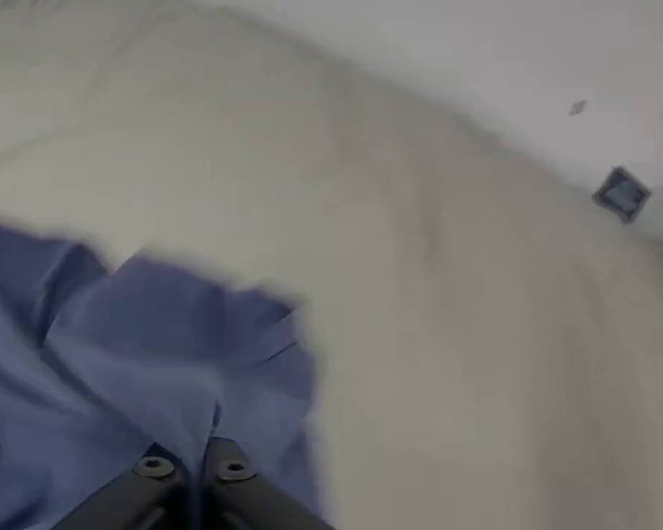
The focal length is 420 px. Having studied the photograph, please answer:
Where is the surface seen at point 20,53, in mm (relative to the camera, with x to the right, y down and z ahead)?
(-406, -301, 413)

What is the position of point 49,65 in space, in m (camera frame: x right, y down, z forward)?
(-0.352, -0.270, 0.417)

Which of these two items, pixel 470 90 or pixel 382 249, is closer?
pixel 382 249

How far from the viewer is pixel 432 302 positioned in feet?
1.327

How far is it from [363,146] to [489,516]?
0.466 m

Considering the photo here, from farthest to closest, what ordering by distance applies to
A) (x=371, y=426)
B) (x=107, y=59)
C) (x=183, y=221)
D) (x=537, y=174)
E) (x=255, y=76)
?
(x=537, y=174), (x=255, y=76), (x=107, y=59), (x=183, y=221), (x=371, y=426)

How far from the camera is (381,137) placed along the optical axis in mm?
625

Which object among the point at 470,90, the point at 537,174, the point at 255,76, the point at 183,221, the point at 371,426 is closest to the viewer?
the point at 371,426

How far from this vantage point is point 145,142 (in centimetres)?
38.2

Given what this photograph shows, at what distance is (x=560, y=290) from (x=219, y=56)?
25.17 inches

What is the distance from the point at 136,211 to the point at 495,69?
1018 millimetres

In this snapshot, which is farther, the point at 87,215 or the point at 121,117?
the point at 121,117

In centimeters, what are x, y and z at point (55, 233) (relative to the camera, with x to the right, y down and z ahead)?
(-20.5, -2.4, 26.5)

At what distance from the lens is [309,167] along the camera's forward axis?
47.5cm

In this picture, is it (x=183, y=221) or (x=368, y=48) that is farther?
(x=368, y=48)

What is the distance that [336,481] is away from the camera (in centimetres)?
25.1

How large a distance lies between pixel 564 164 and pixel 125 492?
4.357ft

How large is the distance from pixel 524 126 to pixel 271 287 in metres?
1.034

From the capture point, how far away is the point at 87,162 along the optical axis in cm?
32.9

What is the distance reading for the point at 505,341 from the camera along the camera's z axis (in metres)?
0.421

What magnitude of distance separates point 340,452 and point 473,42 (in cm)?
103.9

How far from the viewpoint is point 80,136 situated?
347 millimetres

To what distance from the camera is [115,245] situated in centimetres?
28.7
